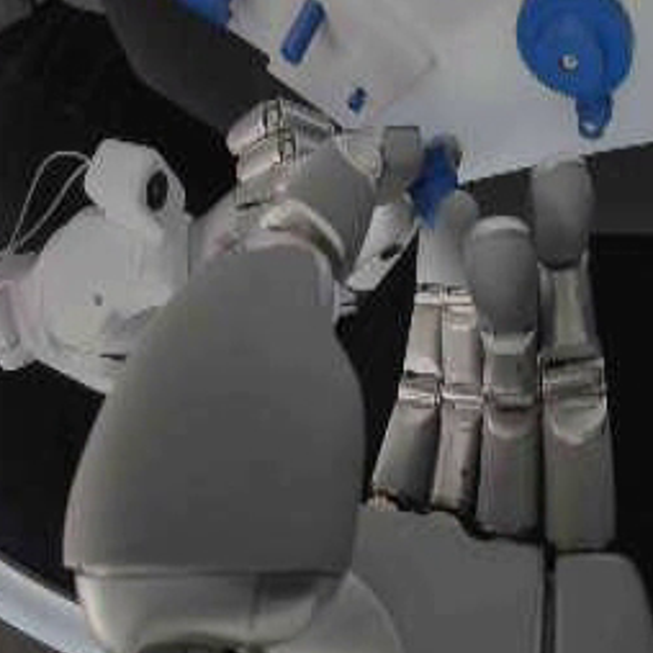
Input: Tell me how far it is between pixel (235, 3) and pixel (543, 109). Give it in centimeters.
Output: 26.2
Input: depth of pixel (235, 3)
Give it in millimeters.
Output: 252
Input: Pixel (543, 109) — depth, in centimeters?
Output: 18.4
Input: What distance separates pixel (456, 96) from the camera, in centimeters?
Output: 22.6
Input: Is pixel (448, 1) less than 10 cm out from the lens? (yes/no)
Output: no
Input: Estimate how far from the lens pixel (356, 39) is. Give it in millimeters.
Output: 215
